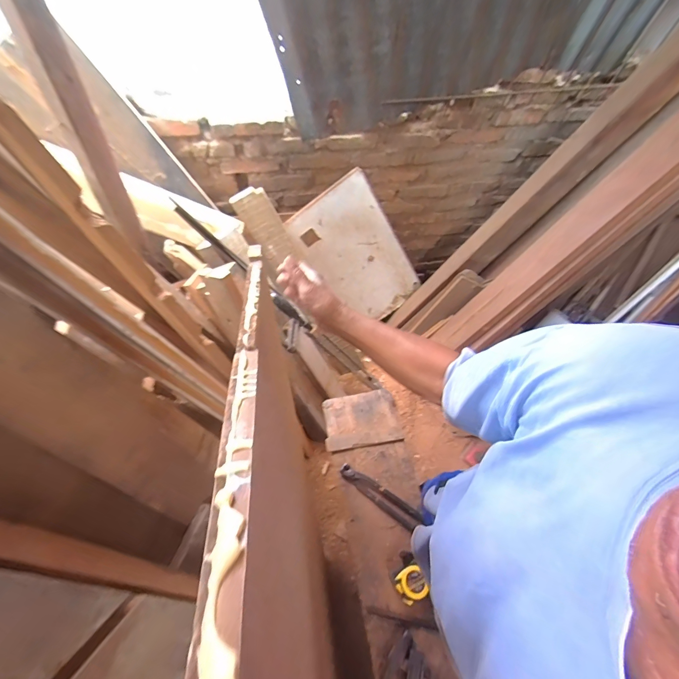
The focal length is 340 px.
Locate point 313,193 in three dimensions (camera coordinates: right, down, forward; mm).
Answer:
(-94, -537, 1254)

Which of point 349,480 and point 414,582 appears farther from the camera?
point 349,480

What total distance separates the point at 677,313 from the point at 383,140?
4.104ft

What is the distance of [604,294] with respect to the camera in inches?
56.08

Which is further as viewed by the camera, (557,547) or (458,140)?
(458,140)

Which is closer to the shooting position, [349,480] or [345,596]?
[349,480]

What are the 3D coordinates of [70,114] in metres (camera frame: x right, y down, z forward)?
(-0.542, -0.453, 0.689)

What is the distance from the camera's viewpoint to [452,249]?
1.637m

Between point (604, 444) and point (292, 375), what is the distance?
3.364 ft

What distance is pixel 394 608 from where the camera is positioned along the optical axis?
2.181 ft

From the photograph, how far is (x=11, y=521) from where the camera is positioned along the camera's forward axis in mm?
438

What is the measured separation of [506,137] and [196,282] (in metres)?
1.144

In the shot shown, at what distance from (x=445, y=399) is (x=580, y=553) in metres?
0.258

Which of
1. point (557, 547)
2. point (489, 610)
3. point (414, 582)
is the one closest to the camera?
point (557, 547)

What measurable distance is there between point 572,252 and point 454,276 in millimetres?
408

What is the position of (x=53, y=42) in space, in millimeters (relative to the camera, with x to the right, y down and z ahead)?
(-510, -529, 610)

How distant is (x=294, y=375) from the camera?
1.187 m

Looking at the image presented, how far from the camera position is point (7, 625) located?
1.206 feet

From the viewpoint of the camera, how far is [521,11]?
766 mm

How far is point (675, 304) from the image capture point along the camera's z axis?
4.103ft

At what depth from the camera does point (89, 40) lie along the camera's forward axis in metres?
0.964

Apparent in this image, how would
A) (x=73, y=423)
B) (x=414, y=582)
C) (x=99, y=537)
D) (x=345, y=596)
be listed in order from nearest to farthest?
(x=73, y=423) → (x=99, y=537) → (x=414, y=582) → (x=345, y=596)

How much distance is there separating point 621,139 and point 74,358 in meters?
1.517
